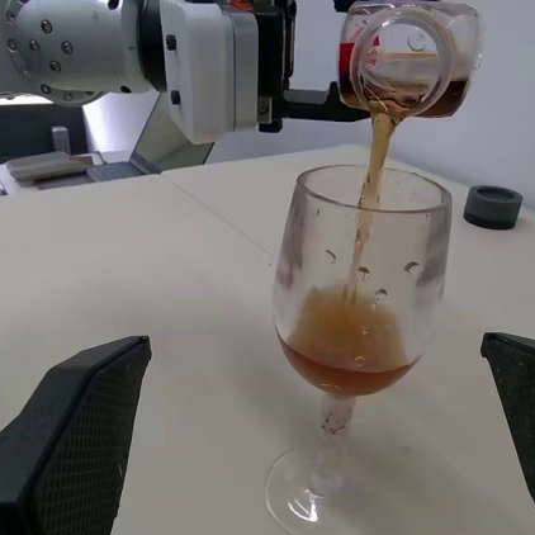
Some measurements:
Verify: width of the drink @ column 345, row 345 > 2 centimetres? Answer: Yep
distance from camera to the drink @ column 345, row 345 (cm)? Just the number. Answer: 19.2
